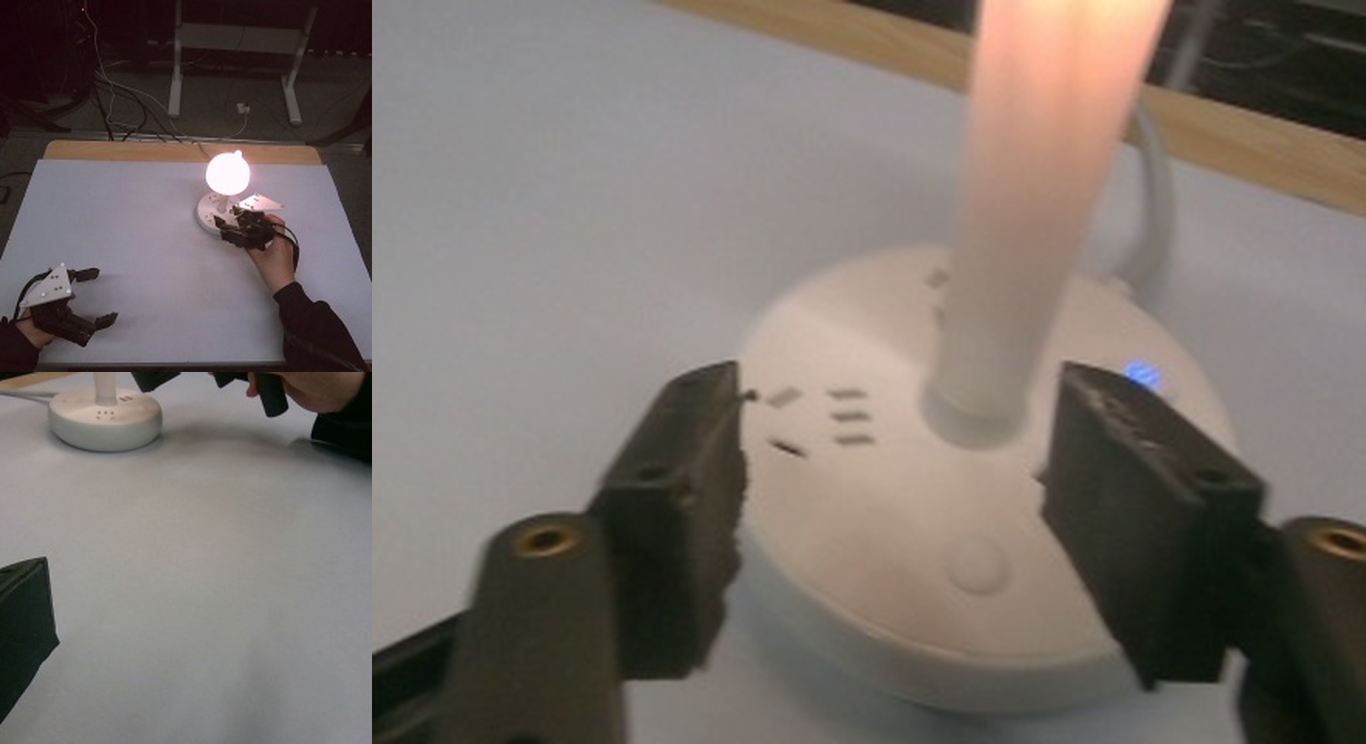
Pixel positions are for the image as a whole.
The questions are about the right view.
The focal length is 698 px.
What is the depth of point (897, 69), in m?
0.325
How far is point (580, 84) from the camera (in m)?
0.307
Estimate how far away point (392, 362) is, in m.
0.203
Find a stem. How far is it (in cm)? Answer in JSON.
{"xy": [1022, 240], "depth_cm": 11.1}
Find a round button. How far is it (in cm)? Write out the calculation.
Position in the image: (980, 566)
Edge pixels: (950, 578), (1003, 556)
Size in the image = √((1003 − 950)² + (578 − 556)²) = 57 px
Real size ≈ 1.1 cm
Distance from the camera = focal length × real size ÷ size in the image = 698 × 1.1 ÷ 57 = 13.5 cm
